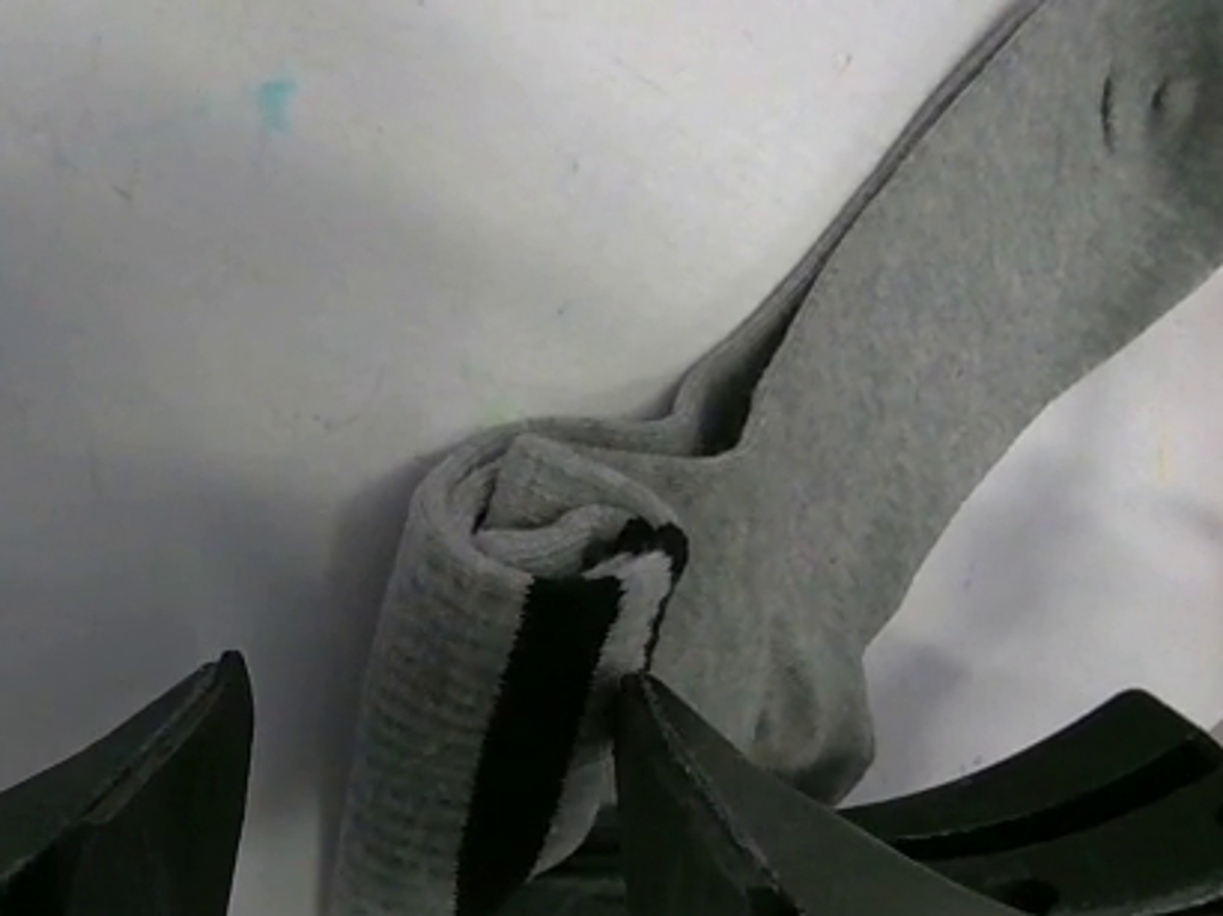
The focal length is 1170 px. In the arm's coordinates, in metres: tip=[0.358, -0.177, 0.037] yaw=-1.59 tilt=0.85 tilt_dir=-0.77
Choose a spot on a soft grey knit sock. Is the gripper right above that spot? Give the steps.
Soft grey knit sock: at (732, 541)
Spot straight below the gripper: (412, 683)
Gap right in the image ≈ 0.078 m
Gap up in the image ≈ 0.002 m
Image right, in the arm's axes = (cos(yaw), sin(yaw)) = (cos(-1.59), sin(-1.59)) = (-0.019, -1.000)
Image up, in the arm's axes = (-sin(yaw), cos(yaw)) = (1.000, -0.019)
Move = gap right × image right + gap up × image up = 0.078 × (-0.019, -1.000) + 0.002 × (1.000, -0.019) = (0.001, -0.078) m
Goal = tip + move = (0.358, -0.177) + (0.001, -0.078) = (0.359, -0.255) m
Length of the move = √(0.001² + (-0.078)²) = 0.078 m
Lined up (within 0.02 m)? 0.078 ≥ 0.02, so no
